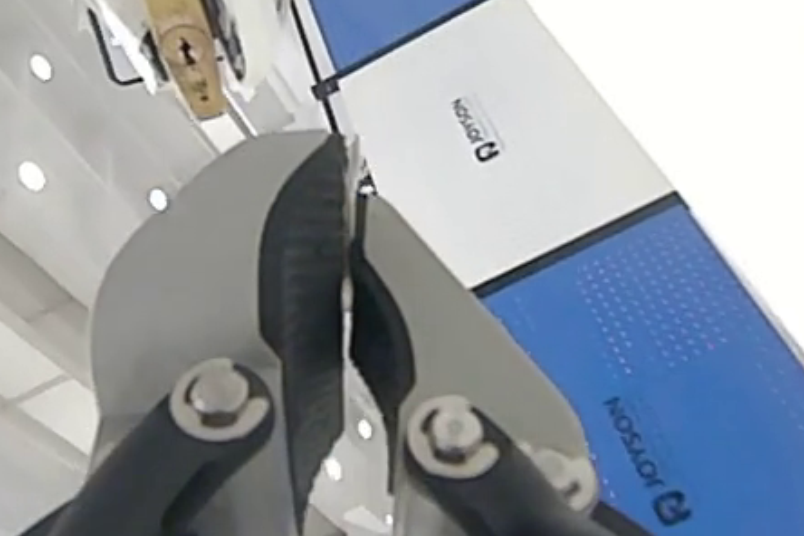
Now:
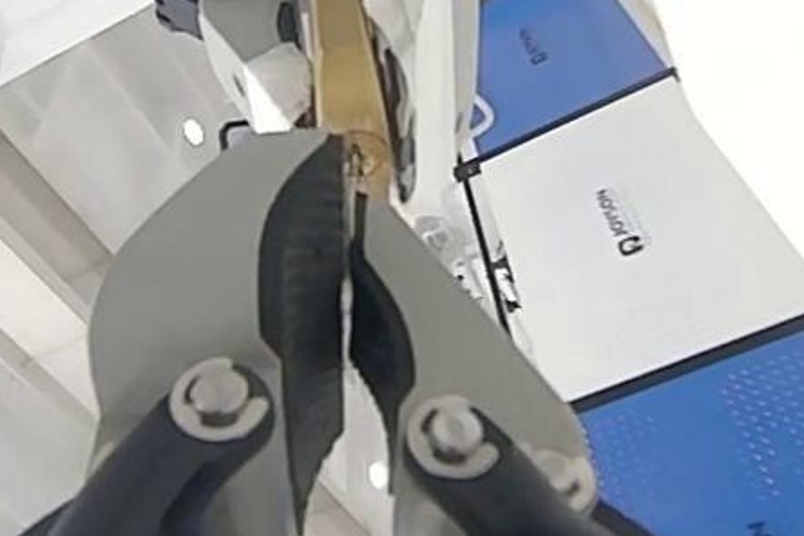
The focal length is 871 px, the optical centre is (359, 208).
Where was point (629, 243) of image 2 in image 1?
[485, 149]
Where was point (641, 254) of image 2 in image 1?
[498, 159]
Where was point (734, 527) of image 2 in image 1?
[595, 410]
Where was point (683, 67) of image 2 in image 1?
out of view
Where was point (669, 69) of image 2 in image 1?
out of view
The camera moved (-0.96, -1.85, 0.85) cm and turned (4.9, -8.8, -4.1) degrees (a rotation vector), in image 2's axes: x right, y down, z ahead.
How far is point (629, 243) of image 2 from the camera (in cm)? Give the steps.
In image 1: (485, 149)
Lens distortion: small
Without the rotation = (485, 149) rotated by (-4.9, 8.8, 4.1) degrees = (627, 237)
Shift in y = 237 - 243 = -6 px, too small to triangulate
Depth ≈ 308.3 cm
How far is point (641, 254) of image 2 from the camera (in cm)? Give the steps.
In image 1: (498, 159)
Lens distortion: small
Without the rotation = (498, 159) rotated by (-4.9, 8.8, 4.1) degrees = (640, 249)
Shift in y = 249 - 254 = -5 px, too small to triangulate
Depth ≈ 302.5 cm
